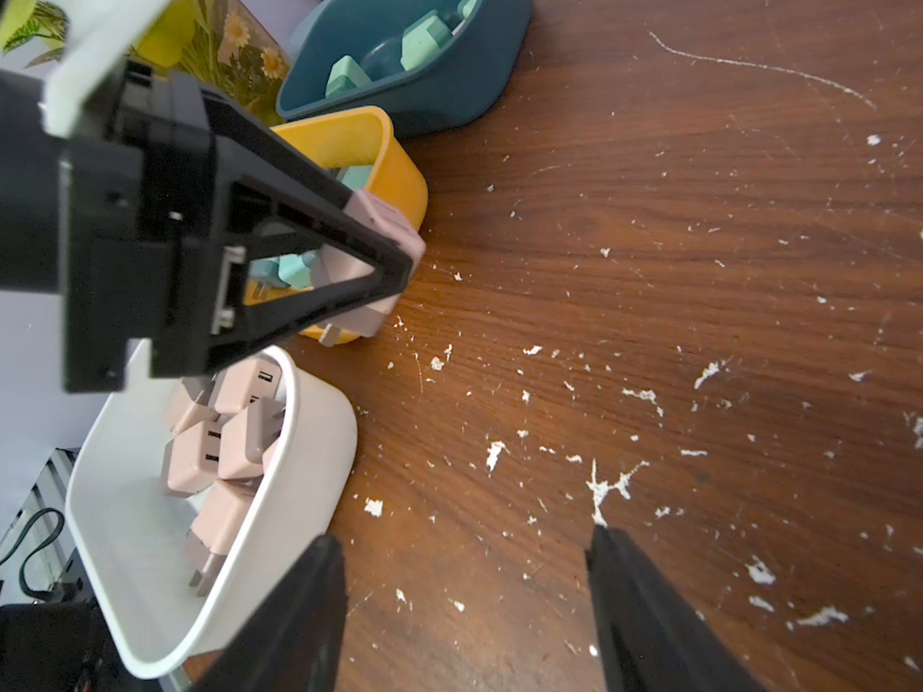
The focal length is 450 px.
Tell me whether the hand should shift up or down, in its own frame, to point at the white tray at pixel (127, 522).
down
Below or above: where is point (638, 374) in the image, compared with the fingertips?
above
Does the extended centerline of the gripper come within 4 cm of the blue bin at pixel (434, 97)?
no
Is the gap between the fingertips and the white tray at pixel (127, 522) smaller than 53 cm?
yes
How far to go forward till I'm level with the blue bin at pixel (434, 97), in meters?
0.301 m
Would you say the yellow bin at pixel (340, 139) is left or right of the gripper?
left
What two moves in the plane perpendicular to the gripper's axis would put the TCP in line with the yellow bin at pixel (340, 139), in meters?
left by 0.094 m / up by 0.037 m
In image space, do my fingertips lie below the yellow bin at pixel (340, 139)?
yes
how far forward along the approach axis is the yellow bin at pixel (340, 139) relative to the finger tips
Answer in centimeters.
32.4 cm
